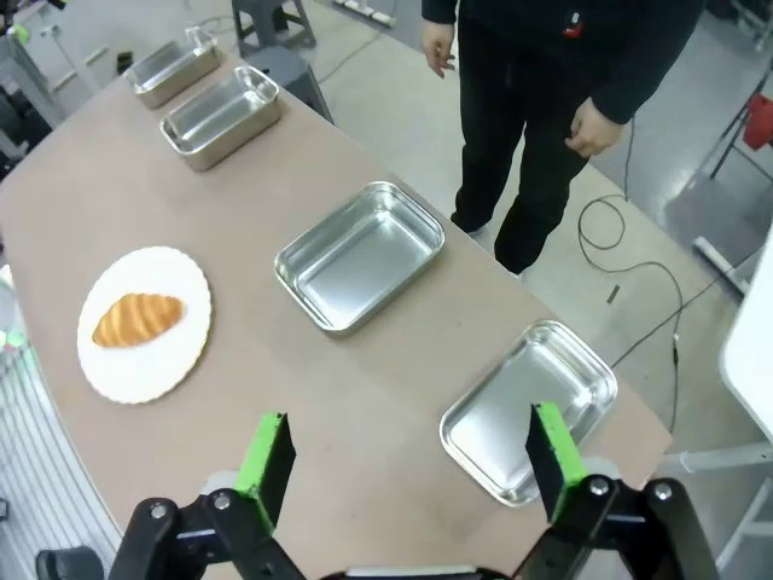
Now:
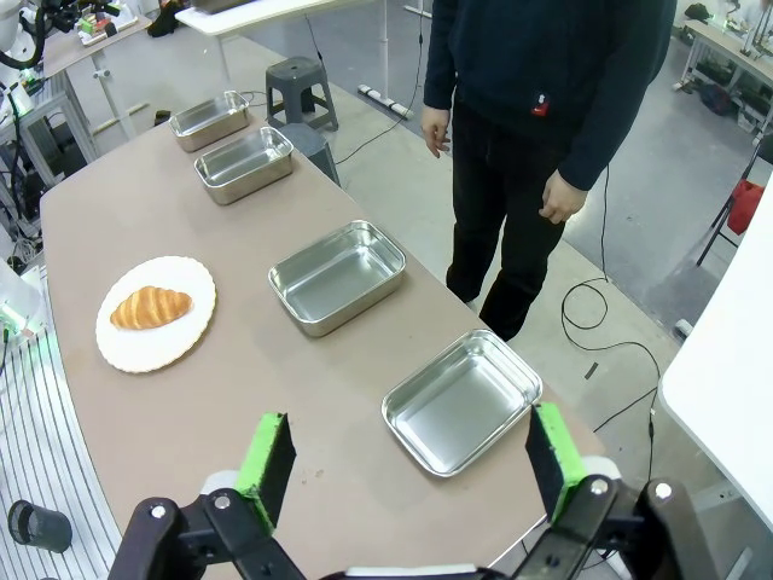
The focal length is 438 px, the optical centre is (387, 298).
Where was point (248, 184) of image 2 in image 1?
[229, 142]
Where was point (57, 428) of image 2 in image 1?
[60, 454]
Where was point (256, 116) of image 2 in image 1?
[227, 53]
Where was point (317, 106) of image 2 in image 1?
[290, 24]
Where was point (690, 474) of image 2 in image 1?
[714, 403]
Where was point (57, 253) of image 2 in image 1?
[22, 258]
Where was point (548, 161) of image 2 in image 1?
[580, 88]
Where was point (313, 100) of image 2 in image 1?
[285, 18]
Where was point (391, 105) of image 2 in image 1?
[372, 14]
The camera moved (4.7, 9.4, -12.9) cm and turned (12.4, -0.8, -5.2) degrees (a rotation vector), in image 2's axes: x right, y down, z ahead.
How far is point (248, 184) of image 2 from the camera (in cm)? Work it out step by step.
In image 1: (229, 142)
Lens distortion: too large to triangulate
Depth by eye ~ 78.2 cm
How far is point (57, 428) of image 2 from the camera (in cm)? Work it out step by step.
In image 1: (60, 454)
Lens distortion: too large to triangulate
Depth by eye ~ 67.2 cm
